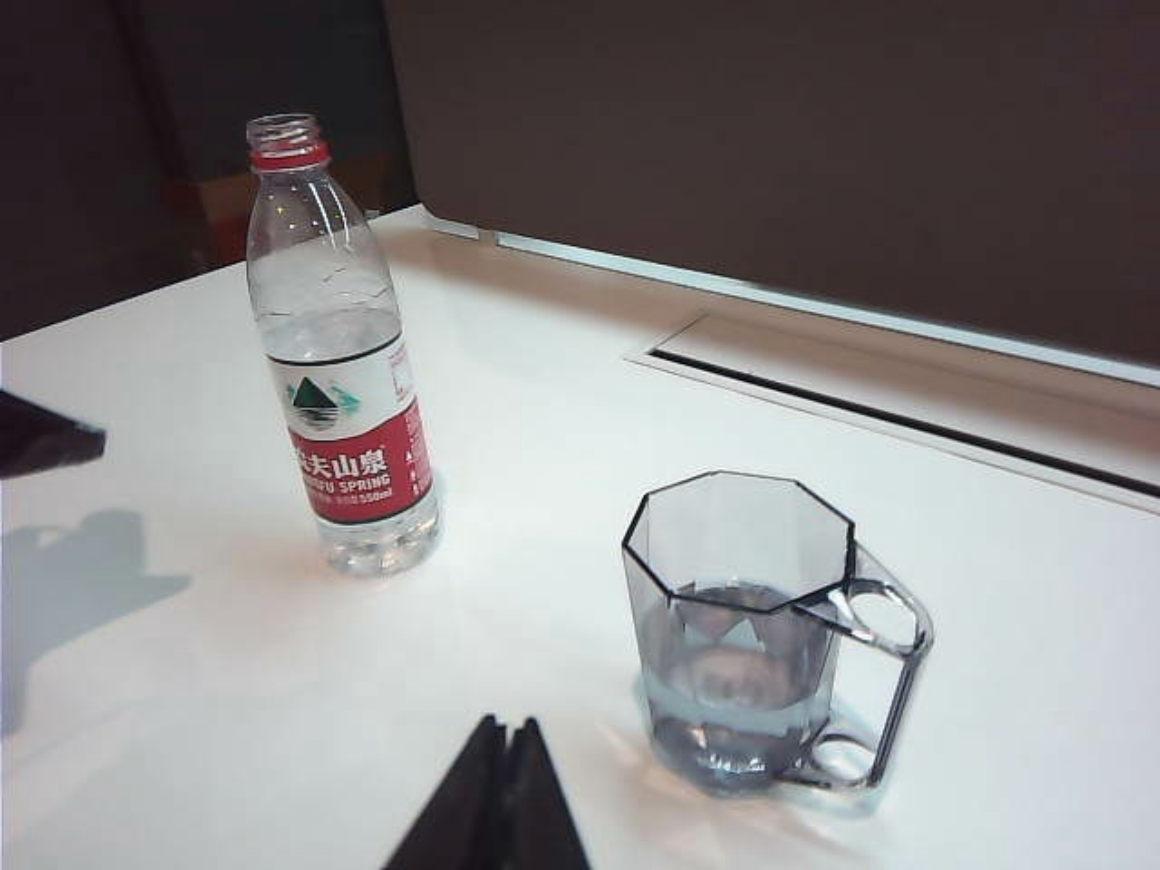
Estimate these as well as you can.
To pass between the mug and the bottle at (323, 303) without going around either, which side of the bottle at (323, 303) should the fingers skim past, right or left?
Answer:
right
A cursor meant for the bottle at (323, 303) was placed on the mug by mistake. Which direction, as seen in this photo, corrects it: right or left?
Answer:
left
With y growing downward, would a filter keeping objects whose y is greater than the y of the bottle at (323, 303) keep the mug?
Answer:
yes
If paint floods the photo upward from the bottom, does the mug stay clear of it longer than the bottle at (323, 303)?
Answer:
no
